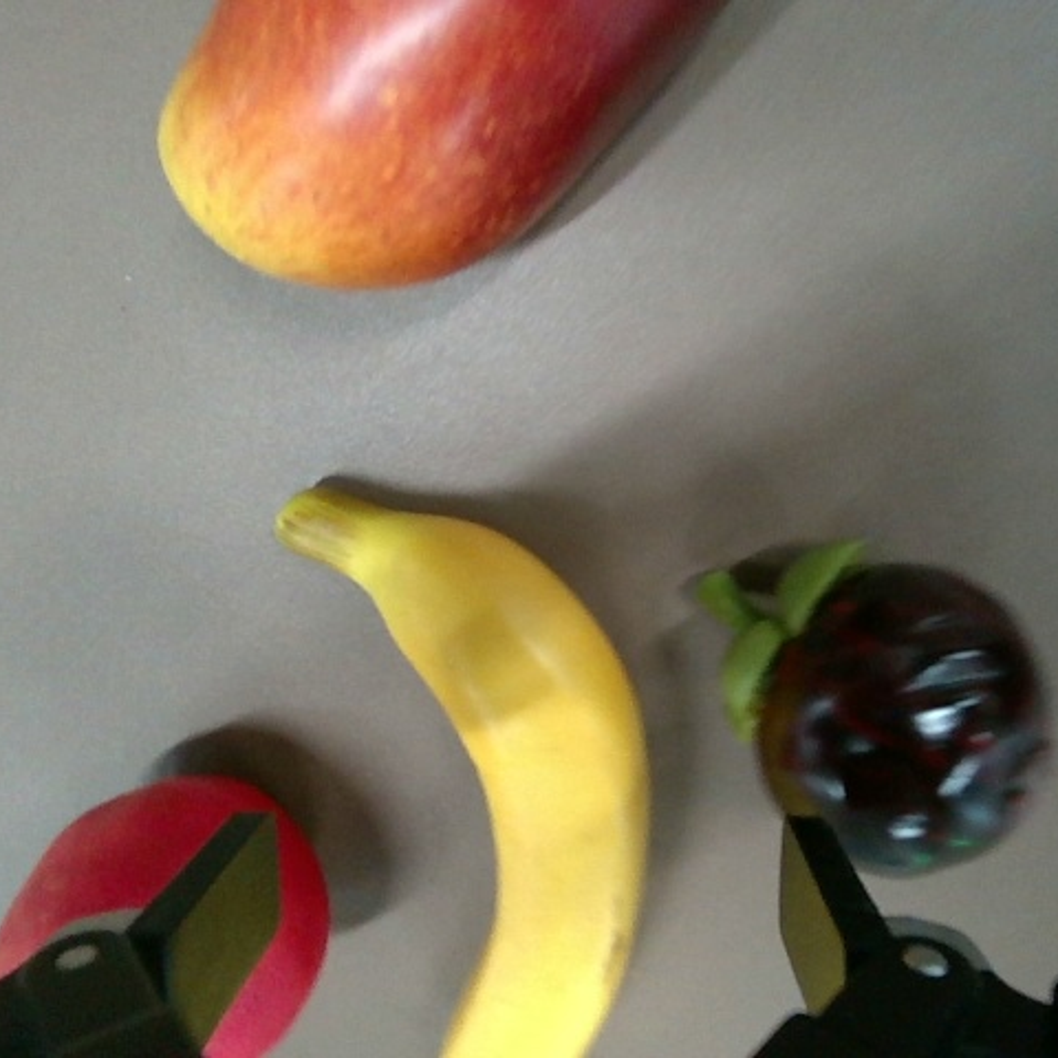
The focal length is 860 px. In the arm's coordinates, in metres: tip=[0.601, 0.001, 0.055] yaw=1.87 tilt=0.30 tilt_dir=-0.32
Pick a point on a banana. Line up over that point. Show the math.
Banana: pixel (510, 651)
Spot straight below the gripper: (551, 795)
Offset right in the image ≈ -0.009 m
Offset up in the image ≈ 0.032 m
Image right, in the arm's axes = (cos(yaw), sin(yaw)) = (cos(1.87), sin(1.87)) = (-0.295, 0.956)
Image up, in the arm's axes = (-sin(yaw), cos(yaw)) = (-0.956, -0.295)
Move = offset right · image right + offset up · image up = -0.009 · (-0.295, 0.956) + 0.032 · (-0.956, -0.295) = (-0.028, -0.018) m
Target = tip + move = (0.601, 0.001) + (-0.028, -0.018) = (0.573, -0.017) m
Length of the move = √((-0.028)² + (-0.018)²) = 0.033 m
Lined up already (within 0.02 m)? 0.033 ≥ 0.02, so no
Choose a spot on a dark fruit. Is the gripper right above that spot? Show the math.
Dark fruit: pixel (900, 728)
Spot straight below the gripper: (551, 795)
Offset right in the image ≈ 0.066 m
Offset up in the image ≈ 0.031 m
Image right, in the arm's axes = (cos(yaw), sin(yaw)) = (cos(1.87), sin(1.87)) = (-0.295, 0.956)
Image up, in the arm's axes = (-sin(yaw), cos(yaw)) = (-0.956, -0.295)
Move = offset right · image right + offset up · image up = 0.066 · (-0.295, 0.956) + 0.031 · (-0.956, -0.295) = (-0.049, 0.054) m
Target = tip + move = (0.601, 0.001) + (-0.049, 0.054) = (0.552, 0.055) m
Length of the move = √((-0.049)² + 0.054²) = 0.073 m
Lined up (within 0.02 m)? 0.073 ≥ 0.02, so no
